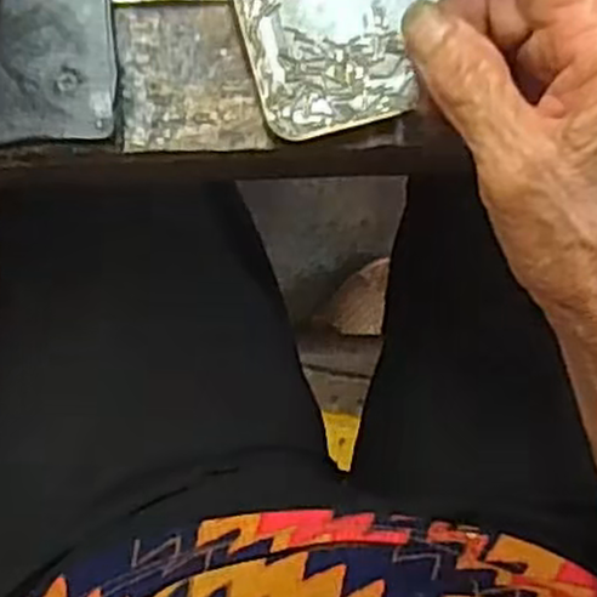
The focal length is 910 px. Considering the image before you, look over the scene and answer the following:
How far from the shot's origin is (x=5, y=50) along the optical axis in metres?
0.305

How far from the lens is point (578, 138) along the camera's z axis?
24.6 centimetres

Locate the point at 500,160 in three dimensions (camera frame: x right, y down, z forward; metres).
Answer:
(0.054, -0.036, 0.244)

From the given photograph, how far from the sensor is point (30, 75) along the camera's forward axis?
30.4 cm

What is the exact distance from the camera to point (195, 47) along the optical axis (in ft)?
1.056

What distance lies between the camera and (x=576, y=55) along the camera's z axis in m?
0.245

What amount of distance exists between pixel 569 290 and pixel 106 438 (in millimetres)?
236

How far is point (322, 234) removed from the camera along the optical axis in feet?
3.447

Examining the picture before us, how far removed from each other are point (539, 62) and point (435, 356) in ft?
0.752

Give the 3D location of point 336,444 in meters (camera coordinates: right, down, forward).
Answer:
(0.021, 0.082, 0.504)

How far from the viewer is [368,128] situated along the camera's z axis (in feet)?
1.062

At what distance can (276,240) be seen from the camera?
3.479 feet

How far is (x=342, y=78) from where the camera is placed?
0.322m

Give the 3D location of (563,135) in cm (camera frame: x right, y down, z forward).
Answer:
(7.2, -4.4, 24.8)

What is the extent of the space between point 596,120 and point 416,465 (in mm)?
247
